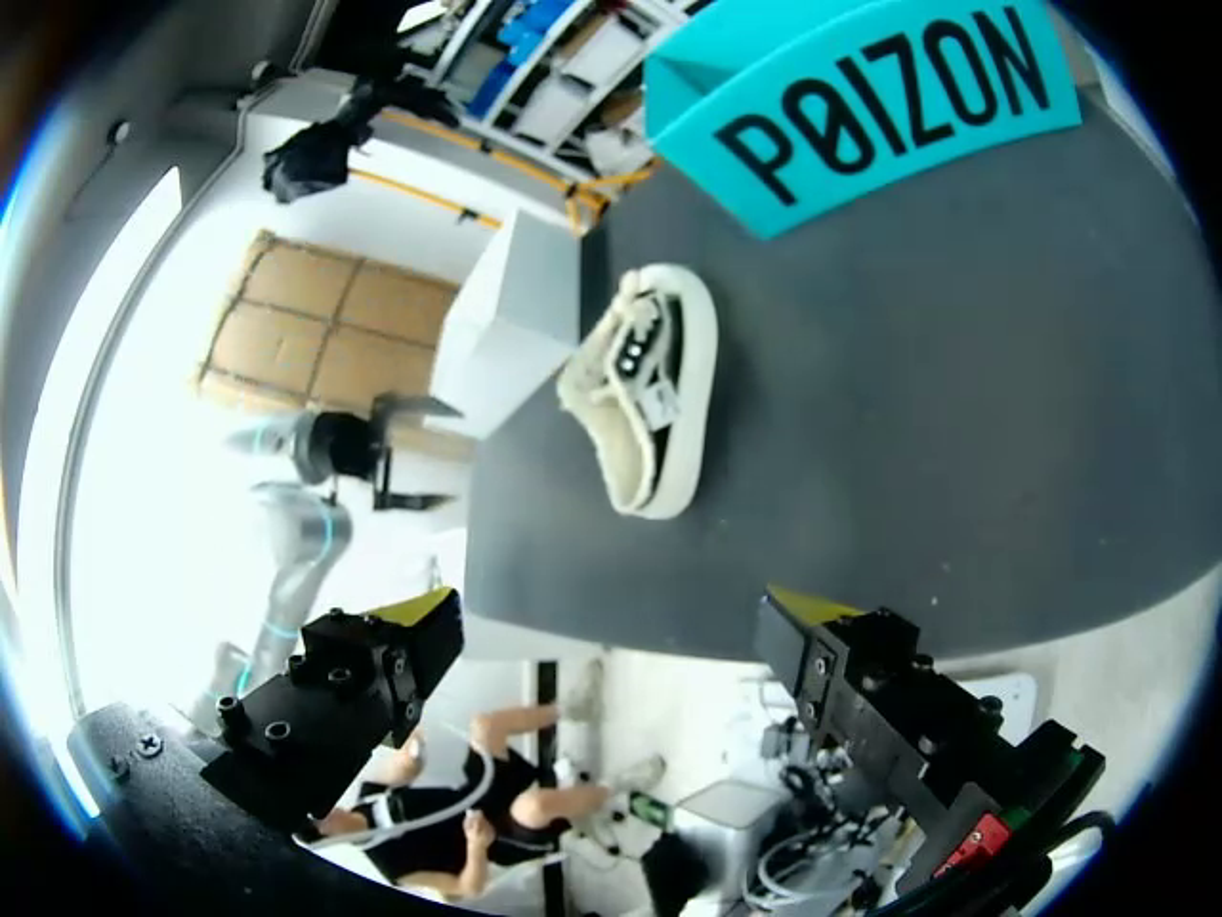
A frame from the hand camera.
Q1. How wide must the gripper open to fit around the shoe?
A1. 5.6 inches.

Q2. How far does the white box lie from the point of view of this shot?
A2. 20.3 inches.

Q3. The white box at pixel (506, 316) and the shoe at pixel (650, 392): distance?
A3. 11.4 inches.

